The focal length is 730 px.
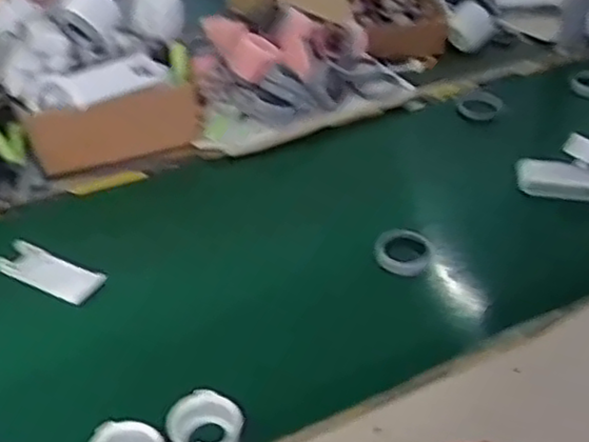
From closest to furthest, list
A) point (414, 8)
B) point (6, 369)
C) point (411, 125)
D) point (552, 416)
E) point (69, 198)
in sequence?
point (552, 416)
point (6, 369)
point (69, 198)
point (411, 125)
point (414, 8)

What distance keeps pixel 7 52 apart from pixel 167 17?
7.46 inches

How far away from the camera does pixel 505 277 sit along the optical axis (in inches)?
35.79

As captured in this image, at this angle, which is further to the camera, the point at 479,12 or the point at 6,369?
the point at 479,12

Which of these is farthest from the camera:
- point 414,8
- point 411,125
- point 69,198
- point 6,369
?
point 414,8

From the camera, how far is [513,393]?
0.60 m

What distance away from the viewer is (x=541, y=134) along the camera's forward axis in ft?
3.33

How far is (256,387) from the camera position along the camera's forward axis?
31.47 inches

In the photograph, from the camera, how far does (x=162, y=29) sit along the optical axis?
2.984 feet

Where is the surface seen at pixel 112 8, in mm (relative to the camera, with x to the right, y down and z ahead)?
(-211, -246, 863)

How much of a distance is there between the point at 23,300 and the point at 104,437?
246mm

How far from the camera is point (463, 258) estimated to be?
0.91 meters

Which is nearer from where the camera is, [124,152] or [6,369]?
[6,369]

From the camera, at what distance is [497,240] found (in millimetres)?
893

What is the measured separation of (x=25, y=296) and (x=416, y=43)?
0.65 m

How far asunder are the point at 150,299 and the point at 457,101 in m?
0.50

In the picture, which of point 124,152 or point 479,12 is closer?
point 124,152

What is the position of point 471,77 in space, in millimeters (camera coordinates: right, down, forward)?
(251, -204, 1042)

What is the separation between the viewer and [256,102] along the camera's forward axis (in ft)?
2.94

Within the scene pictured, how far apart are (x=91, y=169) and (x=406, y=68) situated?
1.448 feet

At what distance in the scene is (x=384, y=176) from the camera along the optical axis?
95.1 centimetres

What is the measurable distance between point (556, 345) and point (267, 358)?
30.8 cm

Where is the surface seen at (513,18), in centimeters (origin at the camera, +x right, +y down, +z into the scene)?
(34.7, -32.1, 116.4)
